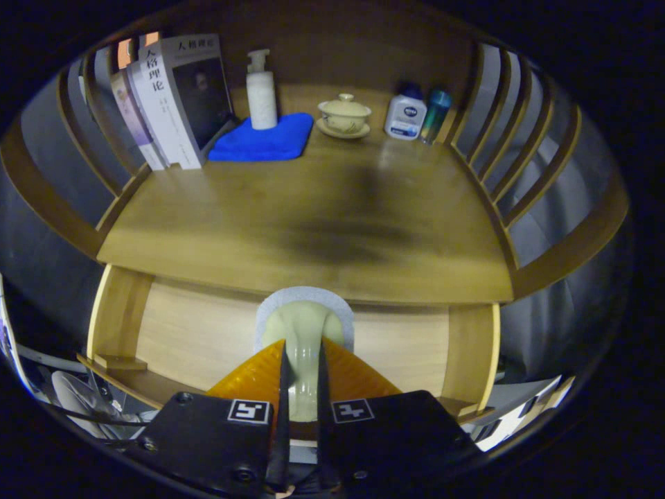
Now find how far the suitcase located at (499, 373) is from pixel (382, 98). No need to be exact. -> not in frame
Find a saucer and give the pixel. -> (340, 135)
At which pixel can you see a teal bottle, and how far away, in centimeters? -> (435, 114), 30 centimetres
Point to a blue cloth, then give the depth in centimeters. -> (265, 138), 30 centimetres
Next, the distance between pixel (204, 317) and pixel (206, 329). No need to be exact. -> roughly 2 centimetres
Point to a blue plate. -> blue plate not visible
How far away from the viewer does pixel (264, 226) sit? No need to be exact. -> roughly 23 centimetres
